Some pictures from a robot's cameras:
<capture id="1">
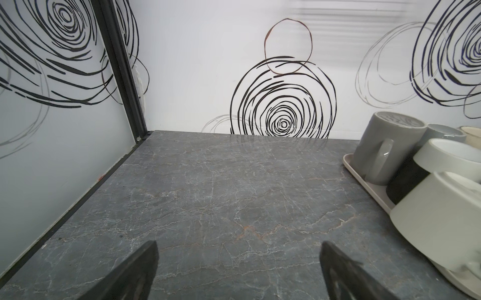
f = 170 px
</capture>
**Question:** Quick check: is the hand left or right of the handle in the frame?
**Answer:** Left.

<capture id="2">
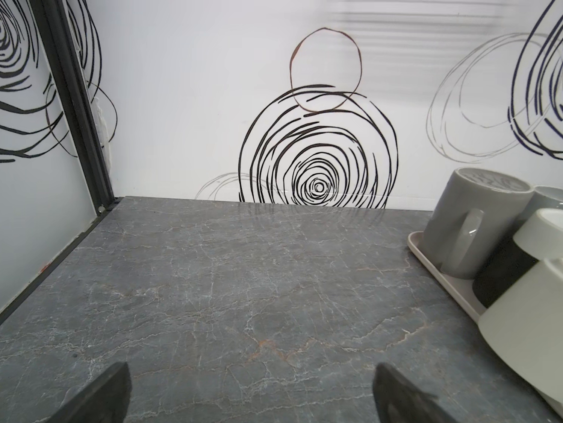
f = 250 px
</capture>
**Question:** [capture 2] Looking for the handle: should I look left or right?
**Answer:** Right.

